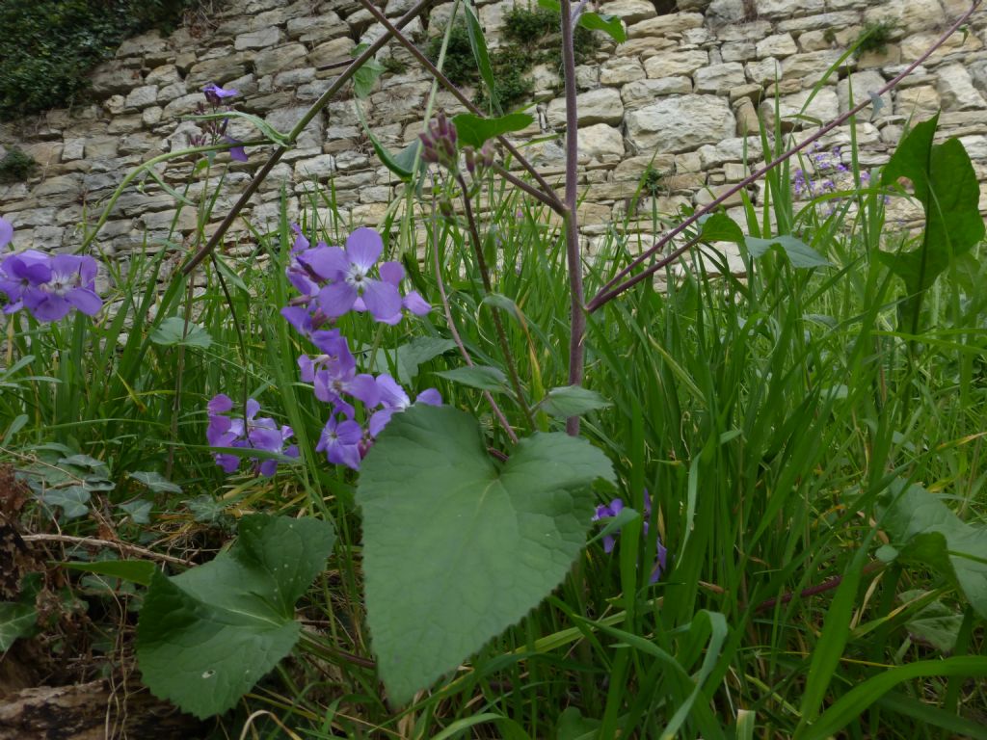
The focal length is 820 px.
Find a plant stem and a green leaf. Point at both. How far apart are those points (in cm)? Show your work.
Plant stem: at (493, 311), depth ≈ 32.1 cm
Green leaf: at (463, 537), depth ≈ 24.9 cm
Offset in the image plane ≈ 7.5 cm
Depth offset = 32.1 - 24.9 = 7.2 cm
Distance = √(offset in the image plane² + depth offset²) = √(7.5² + 7.2²) = 10.4 cm
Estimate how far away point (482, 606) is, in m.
0.23
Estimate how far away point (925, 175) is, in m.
0.43
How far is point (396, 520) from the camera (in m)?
0.25
